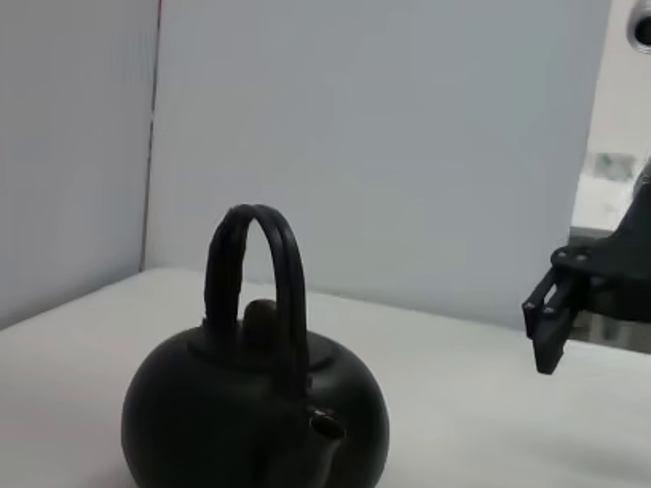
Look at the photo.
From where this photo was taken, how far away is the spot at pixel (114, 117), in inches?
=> Approx. 34.2 inches
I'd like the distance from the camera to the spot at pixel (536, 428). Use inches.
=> Approx. 25.9 inches
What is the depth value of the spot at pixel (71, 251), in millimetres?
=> Approx. 832 millimetres
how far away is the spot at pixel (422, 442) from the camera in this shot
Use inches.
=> Approx. 24.1 inches
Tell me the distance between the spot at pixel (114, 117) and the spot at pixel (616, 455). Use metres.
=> Approx. 0.507 metres
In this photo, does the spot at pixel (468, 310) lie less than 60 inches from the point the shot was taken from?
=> Yes
